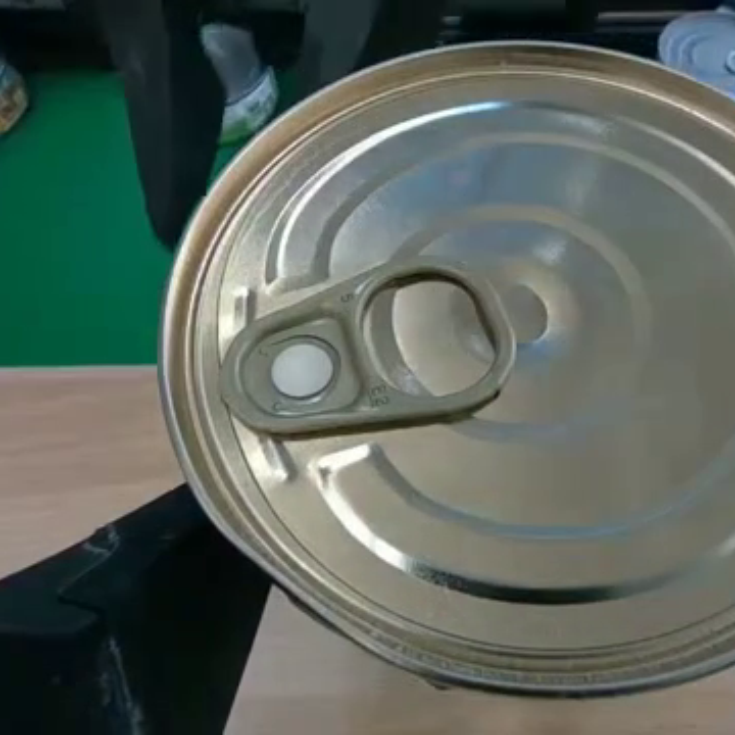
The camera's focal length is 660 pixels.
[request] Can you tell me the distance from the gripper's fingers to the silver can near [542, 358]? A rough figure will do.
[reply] about 3 cm
